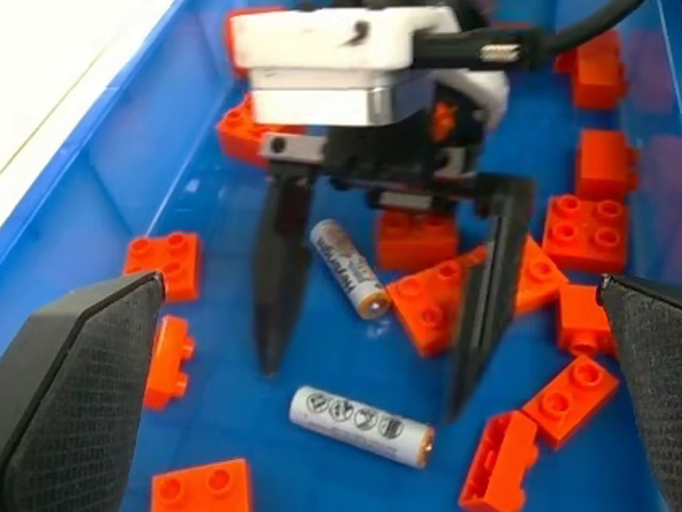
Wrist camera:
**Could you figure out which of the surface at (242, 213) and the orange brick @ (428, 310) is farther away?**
It's the surface at (242, 213).

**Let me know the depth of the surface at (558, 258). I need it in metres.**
Roughly 0.238 metres from the viewpoint.

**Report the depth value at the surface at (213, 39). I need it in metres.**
Estimated at 0.334 metres.

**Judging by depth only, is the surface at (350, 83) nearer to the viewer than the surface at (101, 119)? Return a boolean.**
True

